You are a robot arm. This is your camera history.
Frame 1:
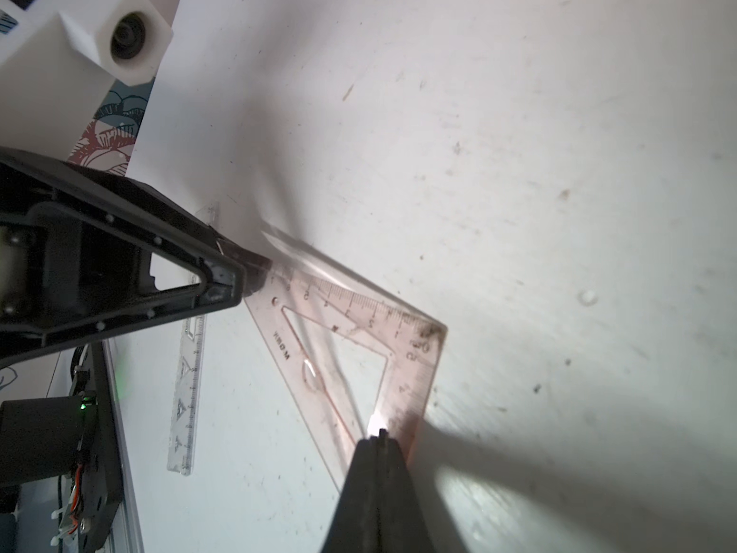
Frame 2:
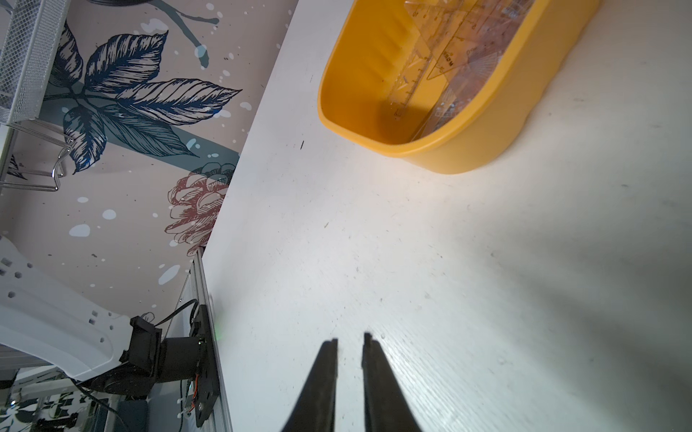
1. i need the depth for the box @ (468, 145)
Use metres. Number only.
0.131
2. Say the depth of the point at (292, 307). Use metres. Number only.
0.276
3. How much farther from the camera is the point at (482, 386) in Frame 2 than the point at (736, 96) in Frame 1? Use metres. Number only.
0.071
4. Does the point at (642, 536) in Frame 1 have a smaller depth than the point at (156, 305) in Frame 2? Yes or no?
Yes
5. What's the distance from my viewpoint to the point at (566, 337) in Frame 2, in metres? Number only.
0.113
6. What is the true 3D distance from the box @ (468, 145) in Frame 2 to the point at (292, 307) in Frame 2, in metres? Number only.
0.235
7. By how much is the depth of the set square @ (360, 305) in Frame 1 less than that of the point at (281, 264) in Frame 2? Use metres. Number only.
0.200
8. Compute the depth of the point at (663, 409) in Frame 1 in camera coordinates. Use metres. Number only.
0.061
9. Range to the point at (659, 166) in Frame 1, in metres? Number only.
0.066
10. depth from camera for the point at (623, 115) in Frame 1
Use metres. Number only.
0.071
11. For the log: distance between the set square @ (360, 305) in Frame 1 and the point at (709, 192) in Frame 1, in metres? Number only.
0.091
